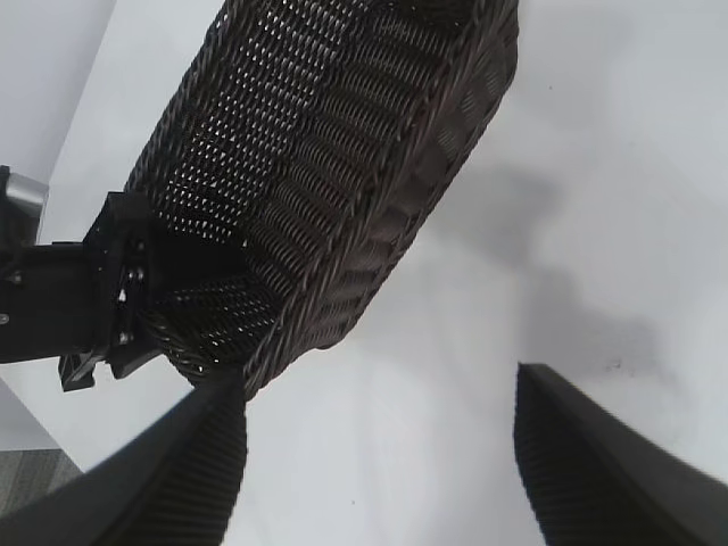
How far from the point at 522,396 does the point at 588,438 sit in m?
0.028

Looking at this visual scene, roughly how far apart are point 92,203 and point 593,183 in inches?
19.79

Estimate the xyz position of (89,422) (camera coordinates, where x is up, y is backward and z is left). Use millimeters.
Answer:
(-145, -526, 249)

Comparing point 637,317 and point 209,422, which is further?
point 637,317

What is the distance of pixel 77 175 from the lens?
2.111 feet

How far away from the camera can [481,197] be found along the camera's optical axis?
35.7 centimetres

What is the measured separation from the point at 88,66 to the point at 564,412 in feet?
2.507

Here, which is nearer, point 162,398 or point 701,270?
point 701,270

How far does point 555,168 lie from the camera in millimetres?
334

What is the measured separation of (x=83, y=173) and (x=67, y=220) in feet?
0.175

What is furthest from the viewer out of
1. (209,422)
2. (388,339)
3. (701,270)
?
(388,339)

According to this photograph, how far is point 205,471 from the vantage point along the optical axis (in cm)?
9.7

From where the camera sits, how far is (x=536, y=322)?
0.318 m

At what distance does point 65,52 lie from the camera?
2.265ft

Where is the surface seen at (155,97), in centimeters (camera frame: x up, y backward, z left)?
(16.6, -59.7, 21.6)

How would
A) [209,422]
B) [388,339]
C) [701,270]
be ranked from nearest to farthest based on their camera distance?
[209,422] < [701,270] < [388,339]

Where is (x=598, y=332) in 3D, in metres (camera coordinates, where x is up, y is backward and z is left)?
(-0.037, -0.299, -0.118)

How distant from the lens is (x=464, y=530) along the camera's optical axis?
1.017 ft

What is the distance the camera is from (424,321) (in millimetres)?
357

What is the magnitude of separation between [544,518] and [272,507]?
31.9 centimetres

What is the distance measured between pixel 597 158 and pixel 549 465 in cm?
25.5

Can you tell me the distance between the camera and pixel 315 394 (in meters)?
0.390

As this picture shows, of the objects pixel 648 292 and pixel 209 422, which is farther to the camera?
pixel 648 292
